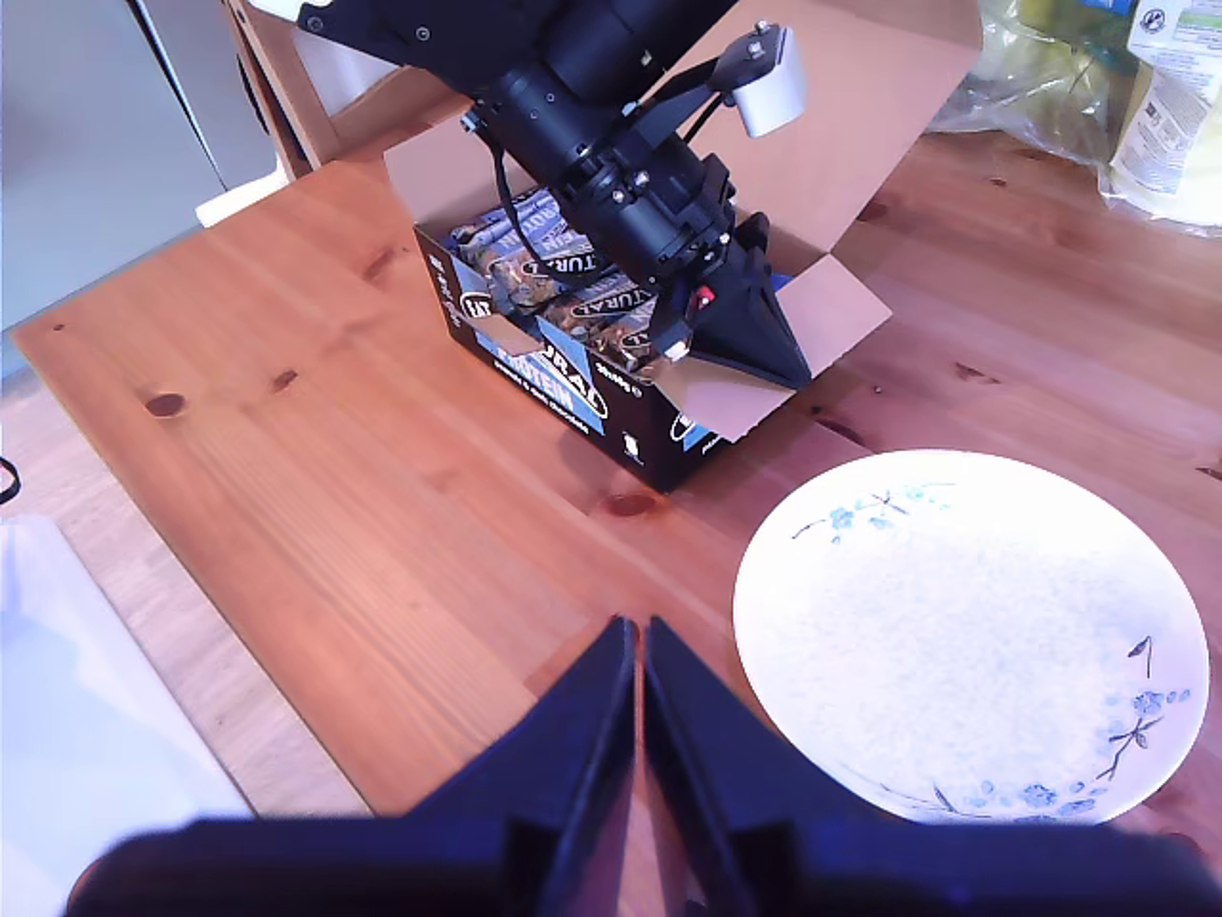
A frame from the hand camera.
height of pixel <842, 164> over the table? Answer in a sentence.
Its height is 0.12 metres.
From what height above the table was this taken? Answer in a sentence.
The camera is at 0.38 metres.
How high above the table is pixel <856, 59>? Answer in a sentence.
It's 0.15 metres up.
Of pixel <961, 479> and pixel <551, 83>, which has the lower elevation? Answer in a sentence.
It's pixel <961, 479>.
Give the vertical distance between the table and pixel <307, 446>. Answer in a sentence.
Its height is 0.00 metres.
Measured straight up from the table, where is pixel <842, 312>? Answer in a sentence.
It's 0.08 metres up.
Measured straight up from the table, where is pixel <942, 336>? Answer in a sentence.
Its height is 0.00 metres.
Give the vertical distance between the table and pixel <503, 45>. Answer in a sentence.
Its height is 0.25 metres.
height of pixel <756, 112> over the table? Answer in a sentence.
It's 0.21 metres up.
